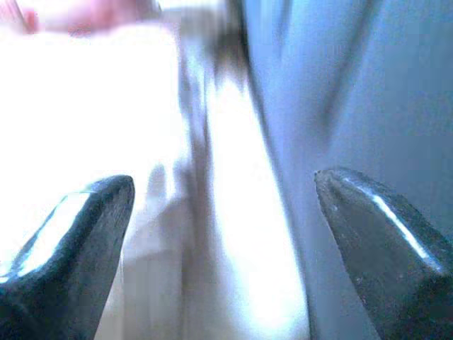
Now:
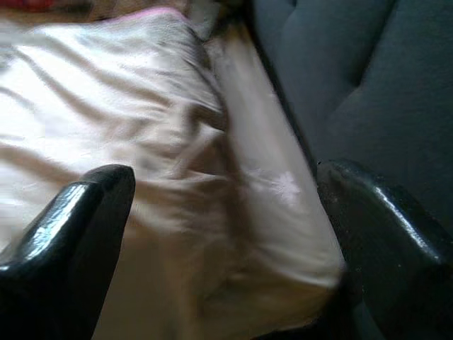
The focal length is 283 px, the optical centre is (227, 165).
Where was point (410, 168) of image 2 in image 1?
hidden
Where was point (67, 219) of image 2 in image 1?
on the gripper
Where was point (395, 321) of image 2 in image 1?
on the gripper
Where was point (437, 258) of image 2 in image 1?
on the gripper
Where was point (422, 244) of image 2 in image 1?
on the gripper
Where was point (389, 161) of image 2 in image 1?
hidden
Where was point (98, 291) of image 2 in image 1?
on the gripper
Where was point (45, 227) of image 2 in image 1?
on the gripper
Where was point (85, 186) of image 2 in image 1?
on the gripper
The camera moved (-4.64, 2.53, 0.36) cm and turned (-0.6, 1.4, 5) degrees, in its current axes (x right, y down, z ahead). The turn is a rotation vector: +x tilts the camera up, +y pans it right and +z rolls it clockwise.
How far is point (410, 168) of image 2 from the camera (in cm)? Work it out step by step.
Match in image 1: hidden, so can't triangulate
Estimated depth ~ 25.3 cm
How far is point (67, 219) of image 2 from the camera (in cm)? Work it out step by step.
Match in image 1: it moves with the camera, so can't triangulate
Estimated depth ~ 6.2 cm
